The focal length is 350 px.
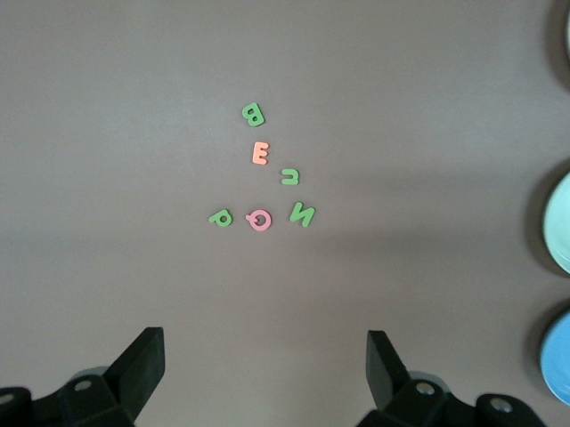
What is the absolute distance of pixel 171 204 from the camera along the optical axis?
53.6 cm

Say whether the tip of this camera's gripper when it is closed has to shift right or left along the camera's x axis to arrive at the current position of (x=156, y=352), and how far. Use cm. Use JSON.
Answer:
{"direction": "left", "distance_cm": 4.5}

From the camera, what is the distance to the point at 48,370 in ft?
1.962

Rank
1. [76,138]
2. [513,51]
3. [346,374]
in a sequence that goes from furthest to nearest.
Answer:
[346,374] > [76,138] > [513,51]

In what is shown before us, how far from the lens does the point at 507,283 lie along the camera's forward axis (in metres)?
0.543

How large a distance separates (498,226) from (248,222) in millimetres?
385

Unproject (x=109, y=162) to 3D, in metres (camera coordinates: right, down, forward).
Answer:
(-0.272, -0.084, 0.526)

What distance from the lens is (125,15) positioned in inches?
19.12

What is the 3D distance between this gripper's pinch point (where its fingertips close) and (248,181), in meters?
0.383

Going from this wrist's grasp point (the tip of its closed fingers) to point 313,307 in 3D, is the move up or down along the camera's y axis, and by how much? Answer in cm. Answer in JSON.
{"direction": "down", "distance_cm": 8.4}

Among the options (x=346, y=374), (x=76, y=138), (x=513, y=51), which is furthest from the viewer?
(x=346, y=374)

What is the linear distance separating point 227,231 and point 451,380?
45.1 cm

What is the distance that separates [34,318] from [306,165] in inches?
20.68

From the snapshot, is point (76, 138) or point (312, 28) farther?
point (76, 138)

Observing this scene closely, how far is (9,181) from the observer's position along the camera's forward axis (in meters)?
0.536

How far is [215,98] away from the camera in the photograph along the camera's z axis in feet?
1.652

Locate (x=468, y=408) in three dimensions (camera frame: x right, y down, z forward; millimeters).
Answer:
(55, 58, 103)

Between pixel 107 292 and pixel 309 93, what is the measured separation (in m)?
0.453

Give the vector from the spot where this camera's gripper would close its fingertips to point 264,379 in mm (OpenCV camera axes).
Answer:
(-30, 216, 424)

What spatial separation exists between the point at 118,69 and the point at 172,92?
0.085 metres

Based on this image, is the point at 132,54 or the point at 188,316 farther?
the point at 188,316

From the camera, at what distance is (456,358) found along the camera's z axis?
0.570 m

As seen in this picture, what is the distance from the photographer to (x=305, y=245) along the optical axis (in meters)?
0.541

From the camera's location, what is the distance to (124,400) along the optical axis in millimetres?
118

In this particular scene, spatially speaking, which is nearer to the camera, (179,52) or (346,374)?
(179,52)

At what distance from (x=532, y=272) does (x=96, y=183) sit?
0.696 metres

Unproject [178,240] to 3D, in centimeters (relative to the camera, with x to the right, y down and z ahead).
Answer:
(-17.3, 3.7, 54.6)
